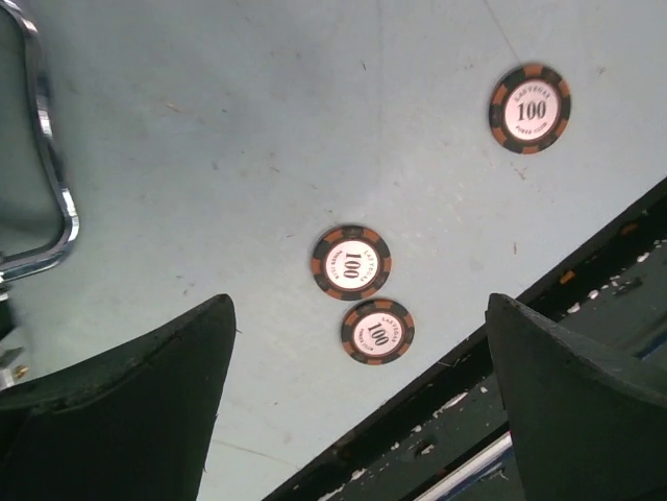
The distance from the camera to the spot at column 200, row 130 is 19.8 centimeters.
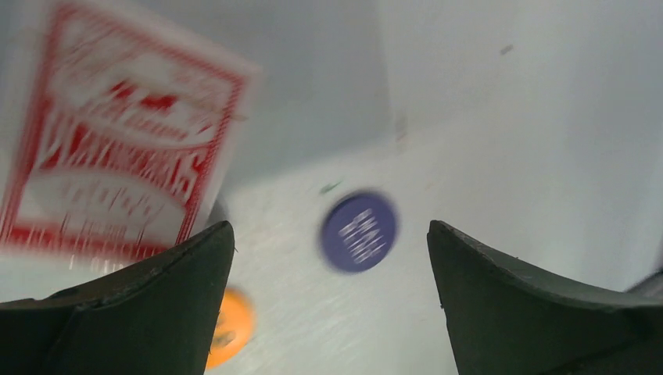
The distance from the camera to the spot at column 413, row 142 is 17.6 centimeters.
